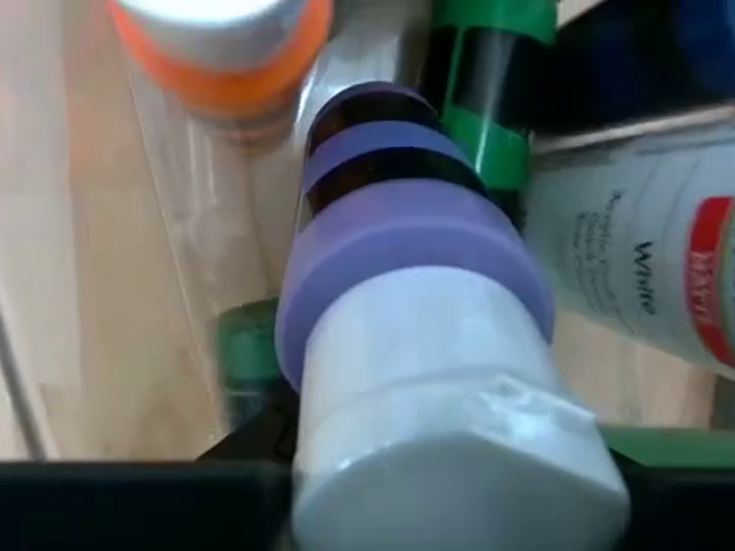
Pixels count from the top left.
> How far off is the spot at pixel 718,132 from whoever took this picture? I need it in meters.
Around 0.095 meters.
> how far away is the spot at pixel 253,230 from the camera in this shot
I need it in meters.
Roughly 0.159 meters.
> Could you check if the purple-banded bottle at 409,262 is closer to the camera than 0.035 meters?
no
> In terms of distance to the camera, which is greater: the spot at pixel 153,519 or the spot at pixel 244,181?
That would be the spot at pixel 244,181.
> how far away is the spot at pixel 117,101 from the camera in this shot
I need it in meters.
0.147 meters or so.
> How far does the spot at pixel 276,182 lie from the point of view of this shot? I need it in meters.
Maybe 0.159 meters.
